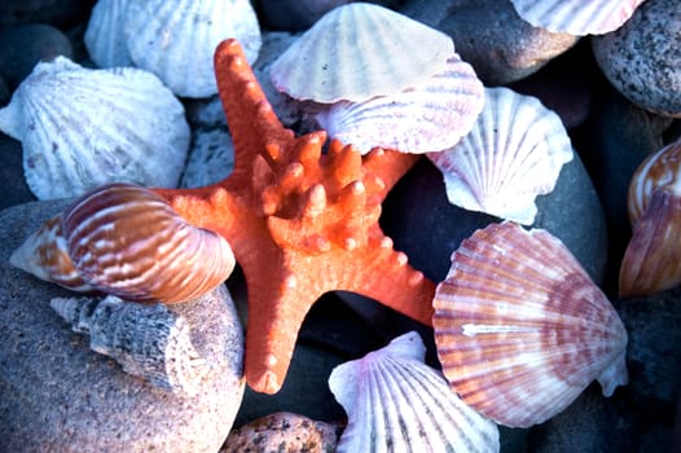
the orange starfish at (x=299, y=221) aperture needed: 78 mm
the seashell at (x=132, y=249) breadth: 29 mm
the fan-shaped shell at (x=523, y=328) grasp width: 55 mm
